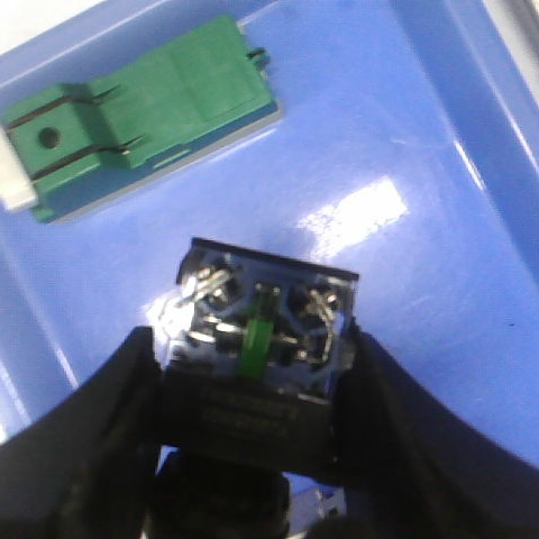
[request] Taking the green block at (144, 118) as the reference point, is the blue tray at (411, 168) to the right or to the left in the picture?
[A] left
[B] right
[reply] [B]
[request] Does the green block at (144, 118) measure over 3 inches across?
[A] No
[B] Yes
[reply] [A]
